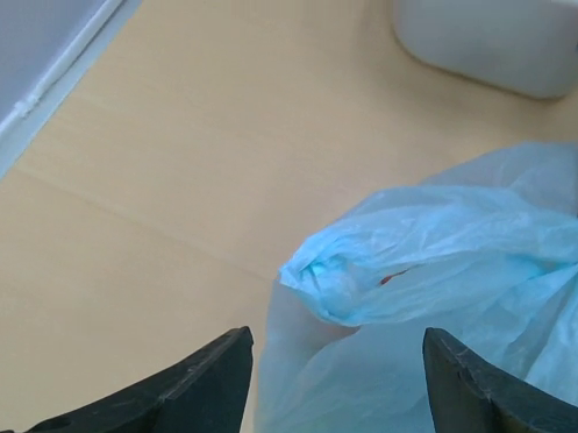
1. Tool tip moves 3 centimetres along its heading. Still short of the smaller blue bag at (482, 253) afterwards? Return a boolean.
true
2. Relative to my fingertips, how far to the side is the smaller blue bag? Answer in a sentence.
Compared with the fingertips, the smaller blue bag sits off to the side by 6.1 centimetres to the right.
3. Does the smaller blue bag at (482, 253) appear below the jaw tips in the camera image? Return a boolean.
False.
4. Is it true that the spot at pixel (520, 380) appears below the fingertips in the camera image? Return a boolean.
True.
